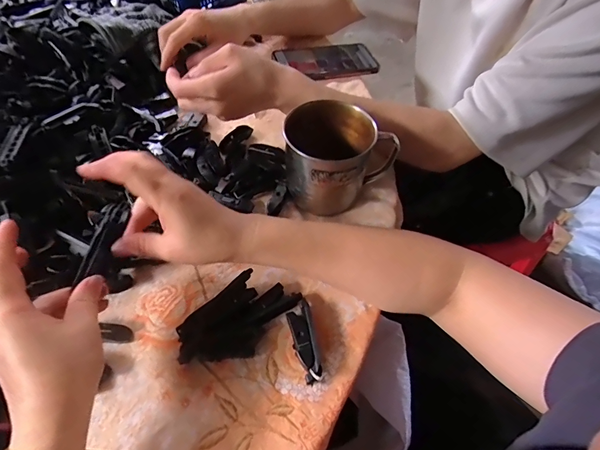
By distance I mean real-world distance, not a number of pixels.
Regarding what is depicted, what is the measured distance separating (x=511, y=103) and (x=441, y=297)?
0.768 ft

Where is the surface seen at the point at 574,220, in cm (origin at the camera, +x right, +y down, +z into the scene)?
(93.5, -1.7, 124.4)

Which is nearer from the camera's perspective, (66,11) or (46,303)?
(46,303)

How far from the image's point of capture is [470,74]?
0.52 metres

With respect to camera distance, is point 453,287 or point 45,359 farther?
point 453,287

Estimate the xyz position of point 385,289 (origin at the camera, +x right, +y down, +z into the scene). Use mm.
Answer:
(81, 61, 343)

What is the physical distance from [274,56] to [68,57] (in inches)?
10.84

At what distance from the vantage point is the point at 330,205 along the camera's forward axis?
40.0 cm

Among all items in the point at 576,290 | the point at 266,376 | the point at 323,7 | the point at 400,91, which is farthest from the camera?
the point at 400,91

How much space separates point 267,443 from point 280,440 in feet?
0.03

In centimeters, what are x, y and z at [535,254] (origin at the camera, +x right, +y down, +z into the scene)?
(55.4, 7.1, 85.9)

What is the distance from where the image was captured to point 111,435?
289 millimetres

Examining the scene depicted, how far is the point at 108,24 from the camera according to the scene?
18.07 inches

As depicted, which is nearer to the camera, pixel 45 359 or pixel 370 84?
pixel 45 359

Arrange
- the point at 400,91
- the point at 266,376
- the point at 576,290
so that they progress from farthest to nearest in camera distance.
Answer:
the point at 400,91, the point at 576,290, the point at 266,376

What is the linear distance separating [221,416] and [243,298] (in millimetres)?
96

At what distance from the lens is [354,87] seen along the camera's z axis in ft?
1.77

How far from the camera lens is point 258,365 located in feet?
1.06

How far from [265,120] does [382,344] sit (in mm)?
375

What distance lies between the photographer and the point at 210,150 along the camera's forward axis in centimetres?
44.4

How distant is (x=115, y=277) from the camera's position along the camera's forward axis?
1.138 ft

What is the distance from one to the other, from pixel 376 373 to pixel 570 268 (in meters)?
0.97

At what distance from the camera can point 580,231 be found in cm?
122.0
